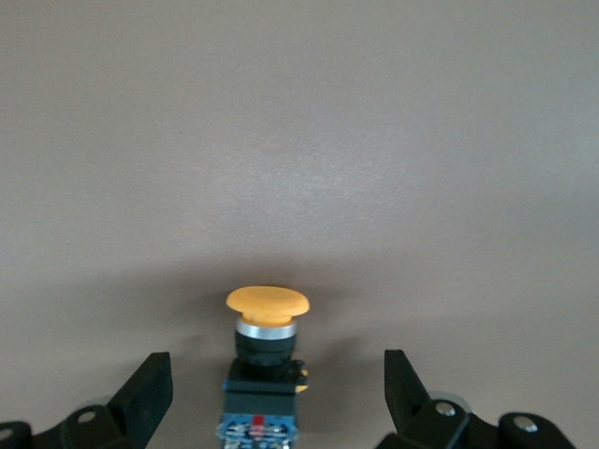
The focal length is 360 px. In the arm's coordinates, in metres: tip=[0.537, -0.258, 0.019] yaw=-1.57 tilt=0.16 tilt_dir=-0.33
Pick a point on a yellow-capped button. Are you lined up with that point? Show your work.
Yellow-capped button: at (265, 306)
Going straight down, the gripper lands at: (277, 357)
Error right in the image ≈ -0.005 m
Error up in the image ≈ 0.023 m
Image right, in the arm's axes = (cos(yaw), sin(yaw)) = (cos(-1.57), sin(-1.57)) = (0.001, -1.000)
Image up, in the arm's axes = (-sin(yaw), cos(yaw)) = (1.000, 0.001)
Move = error right × image right + error up × image up = -0.005 × (0.001, -1.000) + 0.023 × (1.000, 0.001) = (0.023, 0.005) m
Target = tip + move = (0.537, -0.258) + (0.023, 0.005) = (0.560, -0.253) m
Length of the move = √(0.023² + 0.005²) = 0.024 m
Lined up (within 0.02 m)? 0.024 ≥ 0.02, so no
